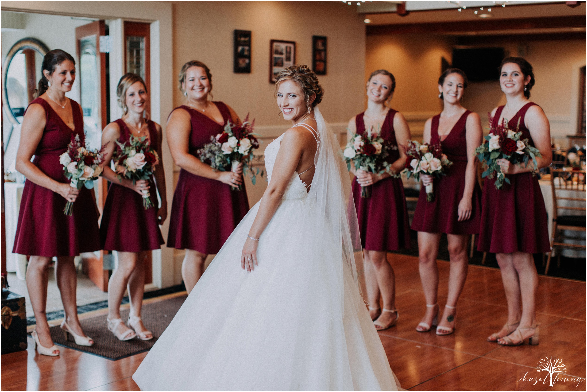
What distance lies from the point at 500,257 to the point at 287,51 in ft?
11.7

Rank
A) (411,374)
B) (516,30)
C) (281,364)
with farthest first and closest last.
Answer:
(516,30) > (411,374) > (281,364)

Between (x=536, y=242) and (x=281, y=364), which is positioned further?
(x=536, y=242)

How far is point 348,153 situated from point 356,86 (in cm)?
355

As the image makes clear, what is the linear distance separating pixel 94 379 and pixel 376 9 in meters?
5.48

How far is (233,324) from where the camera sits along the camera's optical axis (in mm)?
2945

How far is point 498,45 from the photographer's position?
11.6m

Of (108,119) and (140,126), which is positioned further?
(108,119)

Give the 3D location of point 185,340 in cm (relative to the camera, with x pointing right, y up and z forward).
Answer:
(-55, -74, 308)

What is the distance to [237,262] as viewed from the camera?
311cm

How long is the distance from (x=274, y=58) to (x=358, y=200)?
8.66ft

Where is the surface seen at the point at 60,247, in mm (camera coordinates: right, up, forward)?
(-1533, -337, 3955)

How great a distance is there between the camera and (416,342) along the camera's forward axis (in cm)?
433

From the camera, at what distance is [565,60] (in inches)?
428

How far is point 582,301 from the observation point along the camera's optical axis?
5383 millimetres

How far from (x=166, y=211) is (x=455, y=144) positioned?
2185 mm

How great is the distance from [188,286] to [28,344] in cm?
119

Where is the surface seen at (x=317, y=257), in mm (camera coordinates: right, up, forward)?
(118, -303, 2963)

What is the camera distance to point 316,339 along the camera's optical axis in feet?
9.33

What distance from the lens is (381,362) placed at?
10.2ft

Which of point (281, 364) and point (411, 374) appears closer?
point (281, 364)

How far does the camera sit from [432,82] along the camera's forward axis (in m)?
11.4

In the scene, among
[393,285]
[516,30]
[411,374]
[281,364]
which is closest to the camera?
[281,364]
